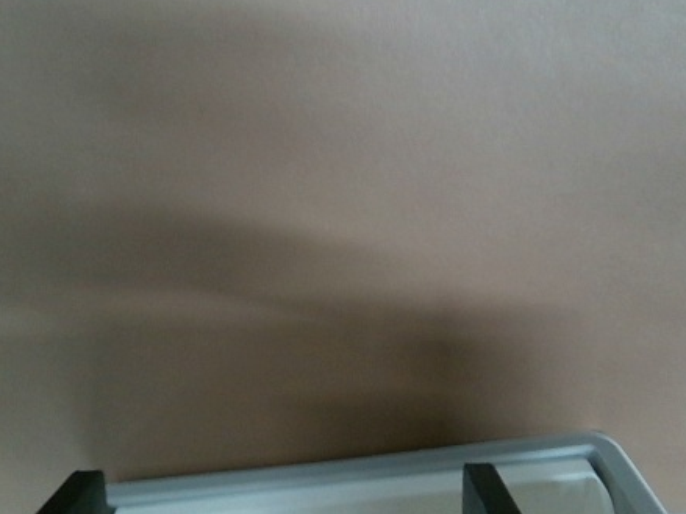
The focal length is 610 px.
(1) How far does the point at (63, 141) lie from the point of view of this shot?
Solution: Estimated at 24.7 centimetres.
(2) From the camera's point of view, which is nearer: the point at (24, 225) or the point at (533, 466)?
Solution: The point at (24, 225) is closer to the camera.
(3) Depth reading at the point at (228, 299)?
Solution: The point at (228, 299) sits about 28.2 centimetres away.
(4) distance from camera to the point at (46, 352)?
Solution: Looks like 29.1 centimetres.
